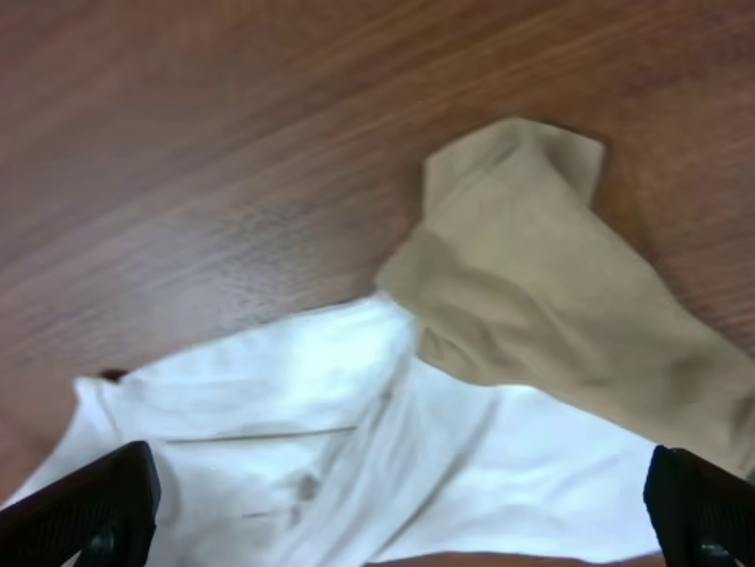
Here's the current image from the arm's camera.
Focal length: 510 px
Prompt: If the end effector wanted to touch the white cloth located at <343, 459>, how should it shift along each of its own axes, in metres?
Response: Left 0.031 metres, then down 0.092 metres, then forward 0.099 metres

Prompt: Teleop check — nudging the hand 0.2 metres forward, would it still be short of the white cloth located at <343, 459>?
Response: No

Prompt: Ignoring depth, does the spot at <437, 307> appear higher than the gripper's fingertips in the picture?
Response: Yes

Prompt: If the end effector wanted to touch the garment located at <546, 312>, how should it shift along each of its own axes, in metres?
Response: Right 0.051 metres, then down 0.021 metres, then forward 0.102 metres

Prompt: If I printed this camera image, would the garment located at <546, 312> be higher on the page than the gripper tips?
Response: Yes

